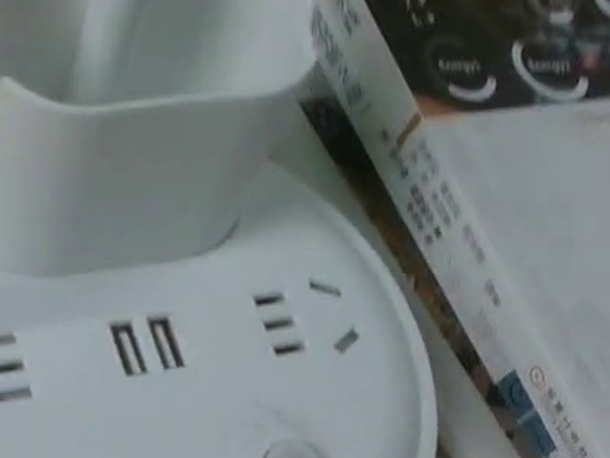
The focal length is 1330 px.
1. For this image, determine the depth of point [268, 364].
~0.296 m
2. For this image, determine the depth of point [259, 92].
~0.265 m
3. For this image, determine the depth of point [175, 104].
~0.255 m
